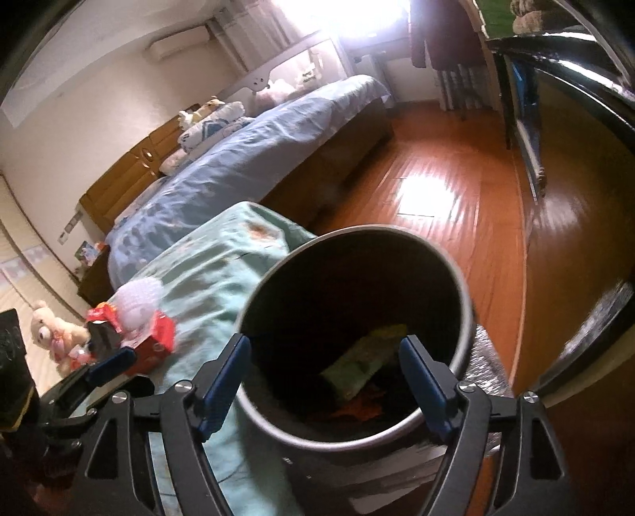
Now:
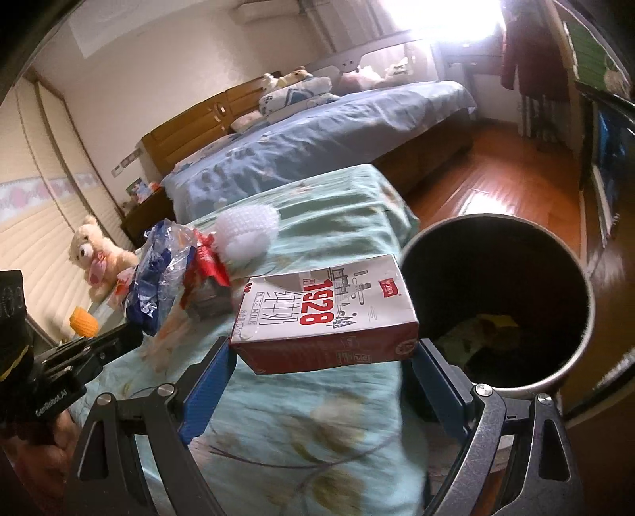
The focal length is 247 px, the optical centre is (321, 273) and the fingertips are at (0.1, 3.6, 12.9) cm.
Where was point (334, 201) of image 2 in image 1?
[203, 256]
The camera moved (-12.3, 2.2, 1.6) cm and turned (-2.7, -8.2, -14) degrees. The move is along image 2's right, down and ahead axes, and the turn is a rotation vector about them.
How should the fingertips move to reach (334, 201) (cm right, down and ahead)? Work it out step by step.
In image 1: (203, 256)
Lens distortion: too large to triangulate
Depth by eye ≈ 30.9 cm
Right of the camera ≈ 1.7 cm
Down from the camera ≈ -9.3 cm
From the fingertips = (right, down, depth) - fingertips = (1.7, -9.3, 30.9) - (0.1, 3.6, 12.9) = (1.6, -12.9, 18.0) cm
Between the fingers? no
